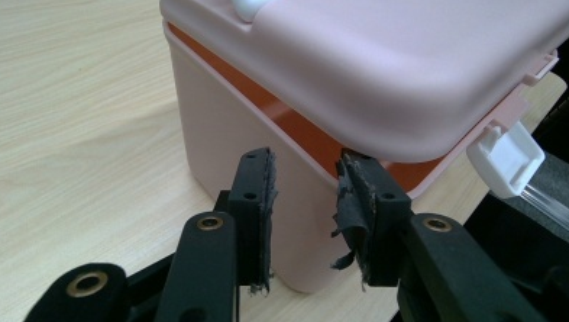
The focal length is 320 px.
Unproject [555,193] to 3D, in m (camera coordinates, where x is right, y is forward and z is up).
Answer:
(1.043, 1.219, -0.125)

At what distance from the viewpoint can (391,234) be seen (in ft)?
0.250

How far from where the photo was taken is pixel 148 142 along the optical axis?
0.886ft

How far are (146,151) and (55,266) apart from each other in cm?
10.5

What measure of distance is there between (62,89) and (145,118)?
89 millimetres

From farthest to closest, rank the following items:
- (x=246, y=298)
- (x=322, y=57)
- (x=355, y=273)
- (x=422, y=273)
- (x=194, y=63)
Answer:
(x=355, y=273) → (x=246, y=298) → (x=194, y=63) → (x=322, y=57) → (x=422, y=273)

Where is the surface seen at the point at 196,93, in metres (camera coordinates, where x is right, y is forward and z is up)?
(-0.048, 0.170, 0.037)

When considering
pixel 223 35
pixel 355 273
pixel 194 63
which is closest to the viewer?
pixel 223 35

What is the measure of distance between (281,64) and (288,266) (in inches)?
5.04

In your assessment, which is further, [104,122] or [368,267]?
[104,122]

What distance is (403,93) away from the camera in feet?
0.260

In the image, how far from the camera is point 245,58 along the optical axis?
0.364 feet

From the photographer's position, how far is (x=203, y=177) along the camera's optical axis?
0.761 feet

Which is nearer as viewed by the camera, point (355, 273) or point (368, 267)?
point (368, 267)

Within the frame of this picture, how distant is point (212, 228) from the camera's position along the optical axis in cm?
6.9

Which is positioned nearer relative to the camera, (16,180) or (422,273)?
(422,273)

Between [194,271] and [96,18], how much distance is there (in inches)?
17.08

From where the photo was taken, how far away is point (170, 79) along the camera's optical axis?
0.327m

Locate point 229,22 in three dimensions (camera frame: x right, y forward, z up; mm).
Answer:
(-19, 109, 48)

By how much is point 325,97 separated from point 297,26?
2.3 centimetres

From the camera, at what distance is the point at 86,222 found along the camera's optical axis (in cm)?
21.8

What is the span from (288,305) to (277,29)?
173mm

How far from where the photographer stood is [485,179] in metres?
0.160
